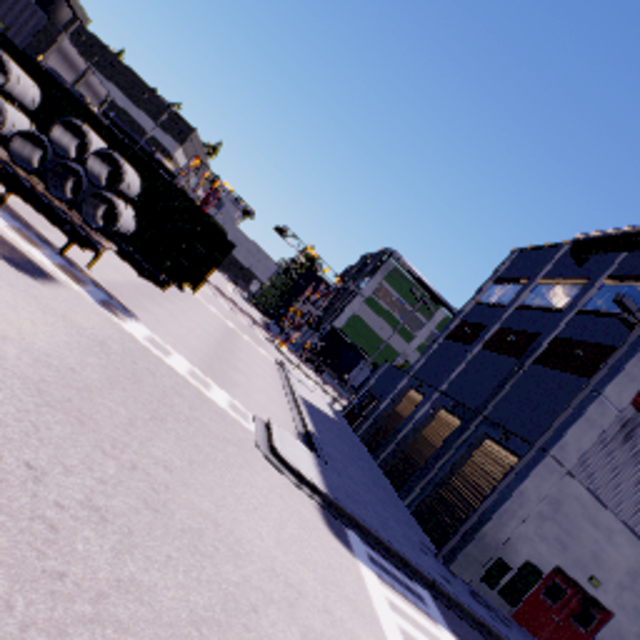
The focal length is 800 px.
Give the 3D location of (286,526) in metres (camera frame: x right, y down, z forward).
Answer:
(-0.59, 3.90, 14.65)

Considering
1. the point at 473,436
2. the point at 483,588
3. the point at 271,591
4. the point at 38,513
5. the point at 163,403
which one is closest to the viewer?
the point at 38,513

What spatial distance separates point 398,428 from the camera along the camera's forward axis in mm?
41215

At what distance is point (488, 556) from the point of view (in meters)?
24.5

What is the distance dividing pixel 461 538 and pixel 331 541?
1013 cm

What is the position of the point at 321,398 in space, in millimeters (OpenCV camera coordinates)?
(318, 5610, 53909)

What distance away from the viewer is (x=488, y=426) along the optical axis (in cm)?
3131

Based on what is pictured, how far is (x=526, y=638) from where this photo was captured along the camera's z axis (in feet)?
76.0

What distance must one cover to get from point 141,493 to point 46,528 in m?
2.88

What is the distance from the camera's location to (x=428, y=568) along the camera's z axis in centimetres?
2108

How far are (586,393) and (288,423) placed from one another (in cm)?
1106

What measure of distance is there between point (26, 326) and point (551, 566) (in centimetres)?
1830

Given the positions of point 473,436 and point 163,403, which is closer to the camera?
point 163,403

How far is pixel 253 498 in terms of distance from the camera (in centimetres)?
1475

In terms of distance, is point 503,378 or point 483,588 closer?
point 483,588

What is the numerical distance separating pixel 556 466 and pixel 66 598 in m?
20.5

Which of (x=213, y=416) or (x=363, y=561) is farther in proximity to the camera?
(x=213, y=416)

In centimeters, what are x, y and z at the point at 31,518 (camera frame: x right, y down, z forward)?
(-262, 189, 758)

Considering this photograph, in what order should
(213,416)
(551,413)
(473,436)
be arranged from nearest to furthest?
1. (213,416)
2. (551,413)
3. (473,436)

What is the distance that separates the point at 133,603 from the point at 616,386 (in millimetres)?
20608

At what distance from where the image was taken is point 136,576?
800 cm

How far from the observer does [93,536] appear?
26.9ft

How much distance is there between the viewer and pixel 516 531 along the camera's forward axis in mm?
24772
